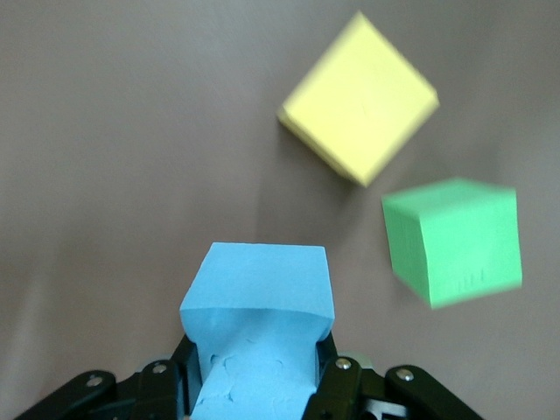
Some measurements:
ok so the yellow block at x=360, y=101 and the light blue block at x=258, y=302, which one is further away from the camera in this shot
Answer: the yellow block
Work out which of the green cube at x=451, y=240 and the spot at pixel x=28, y=317 is closer to the camera.
Answer: the green cube at x=451, y=240
Estimate the distance from the camera to the spot at pixel x=467, y=140.
Answer: 251 mm
depth of the spot at pixel x=4, y=285
Answer: 246 mm
Compare the depth of the spot at pixel x=107, y=281 and the spot at pixel x=83, y=374. Which is farther?
Answer: the spot at pixel x=107, y=281
Can you measure the green cube at x=451, y=240 to the spot at pixel x=355, y=345?
Answer: 128 mm
What is the distance between the camera and the spot at pixel x=355, y=345?
Answer: 280 mm
Distance from the light blue block at x=258, y=302 to the yellow block at x=360, y=101?
Answer: 118 mm
